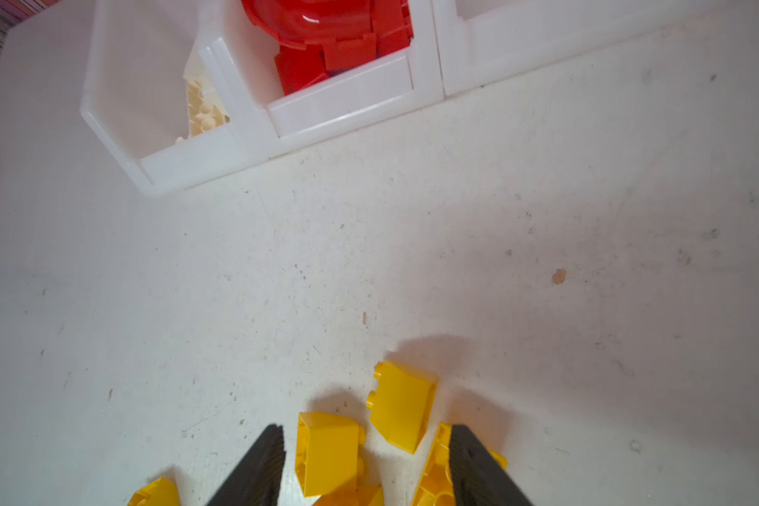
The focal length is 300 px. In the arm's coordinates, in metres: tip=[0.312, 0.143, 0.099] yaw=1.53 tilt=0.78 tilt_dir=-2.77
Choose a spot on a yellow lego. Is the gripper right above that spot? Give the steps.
Yellow lego: at (401, 400)
Going straight down, the gripper lands at: (402, 409)
Offset right in the picture: about 0.000 m
Offset up in the picture: about 0.003 m
Picture right, in the arm's axes = (cos(yaw), sin(yaw)) = (cos(1.53), sin(1.53)) = (0.041, 0.999)
Picture up, in the arm's axes = (-sin(yaw), cos(yaw)) = (-0.999, 0.041)
Move = offset right * picture right + offset up * picture up = 0.000 * (0.041, 0.999) + 0.003 * (-0.999, 0.041) = (-0.003, 0.000) m
Target = tip + move = (0.312, 0.143) + (-0.003, 0.000) = (0.309, 0.143) m
Distance to move = sqrt((-0.003)^2 + 0.000^2) = 0.003 m
Lined up (within 0.02 m)? 0.003 < 0.02, so yes
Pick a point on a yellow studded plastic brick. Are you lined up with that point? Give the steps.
Yellow studded plastic brick: at (329, 464)
Going straight down, the gripper lands at: (402, 409)
Offset right in the picture: about -0.045 m
Offset up in the picture: about -0.032 m
Picture right, in the arm's axes = (cos(yaw), sin(yaw)) = (cos(1.53), sin(1.53)) = (0.041, 0.999)
Picture up, in the arm's axes = (-sin(yaw), cos(yaw)) = (-0.999, 0.041)
Move = offset right * picture right + offset up * picture up = -0.045 * (0.041, 0.999) + (-0.032) * (-0.999, 0.041) = (0.030, -0.046) m
Target = tip + move = (0.312, 0.143) + (0.030, -0.046) = (0.342, 0.097) m
Distance to move = sqrt(0.030^2 + (-0.046)^2) = 0.055 m
Lined up (within 0.02 m)? 0.055 >= 0.02, so no
